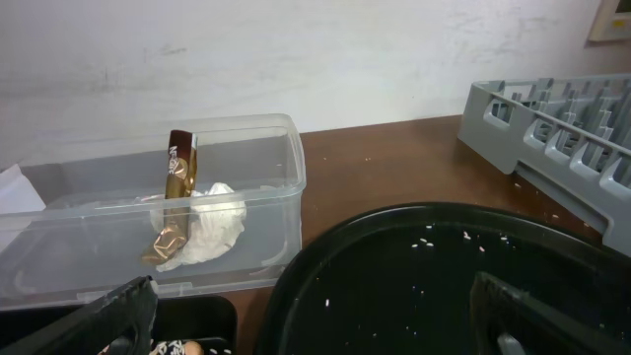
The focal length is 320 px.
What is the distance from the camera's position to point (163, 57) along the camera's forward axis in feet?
1.700

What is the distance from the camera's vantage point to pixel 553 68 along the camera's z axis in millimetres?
727

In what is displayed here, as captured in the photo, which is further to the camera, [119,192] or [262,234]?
[119,192]

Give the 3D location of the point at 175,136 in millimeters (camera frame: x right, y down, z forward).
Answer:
(-167, -49, 378)

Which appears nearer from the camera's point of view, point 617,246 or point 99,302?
point 99,302

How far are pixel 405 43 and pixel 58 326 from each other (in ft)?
2.155

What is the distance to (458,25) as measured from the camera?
621 mm

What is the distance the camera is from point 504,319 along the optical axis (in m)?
0.079

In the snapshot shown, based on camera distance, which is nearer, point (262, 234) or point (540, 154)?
point (262, 234)

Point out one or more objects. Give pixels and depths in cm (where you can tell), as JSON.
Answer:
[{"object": "clear tub", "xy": [291, 197]}, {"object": "wrapper", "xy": [176, 192]}, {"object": "tissue", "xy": [218, 232], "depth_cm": 27.0}]

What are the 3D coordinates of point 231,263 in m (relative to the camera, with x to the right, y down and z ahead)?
(-0.078, 0.079, 0.296)

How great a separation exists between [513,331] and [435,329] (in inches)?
8.32

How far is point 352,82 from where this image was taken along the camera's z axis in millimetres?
620

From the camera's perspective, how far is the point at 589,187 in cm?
35.6

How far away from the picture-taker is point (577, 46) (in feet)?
2.349

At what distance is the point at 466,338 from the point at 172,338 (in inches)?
9.35

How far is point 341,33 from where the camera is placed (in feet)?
1.875

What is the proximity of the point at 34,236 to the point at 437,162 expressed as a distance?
512 mm
